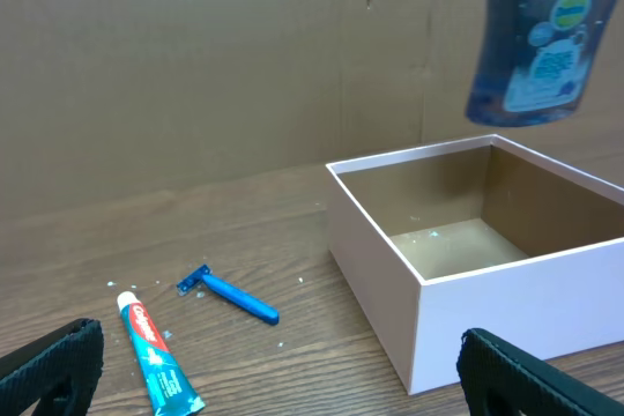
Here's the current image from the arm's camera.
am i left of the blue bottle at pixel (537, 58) yep
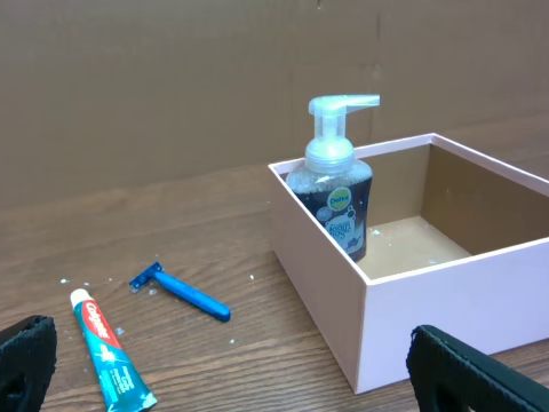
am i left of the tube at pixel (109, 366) nope
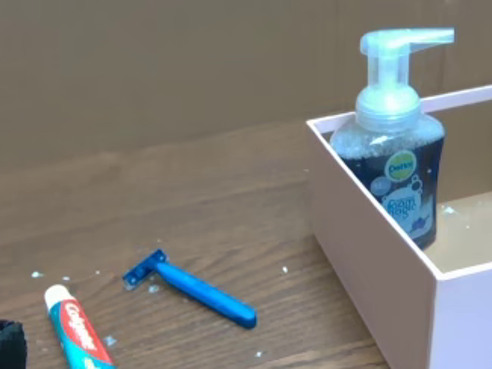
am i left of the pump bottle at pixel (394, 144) yep
